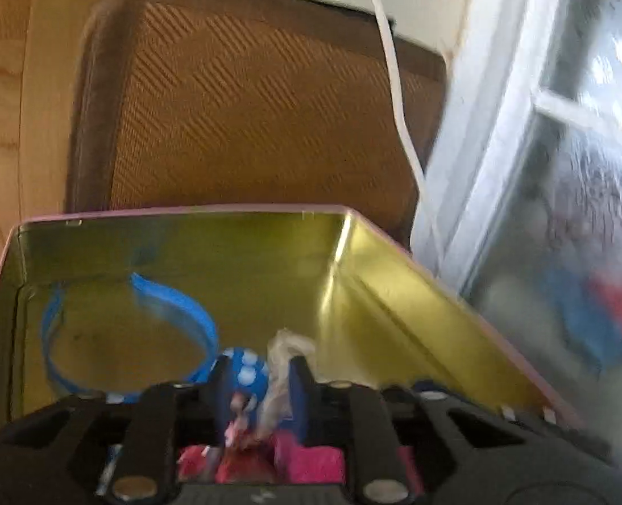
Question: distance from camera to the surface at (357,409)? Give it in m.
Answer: Roughly 0.089 metres.

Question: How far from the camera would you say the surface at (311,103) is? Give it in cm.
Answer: Roughly 33.8 centimetres.

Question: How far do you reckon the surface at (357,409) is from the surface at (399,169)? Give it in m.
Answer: Roughly 0.380 metres.

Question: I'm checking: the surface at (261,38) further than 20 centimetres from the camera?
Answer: Yes.

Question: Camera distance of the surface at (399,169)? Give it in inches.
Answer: Roughly 17.3 inches.

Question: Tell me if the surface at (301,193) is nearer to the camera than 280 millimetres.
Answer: No.

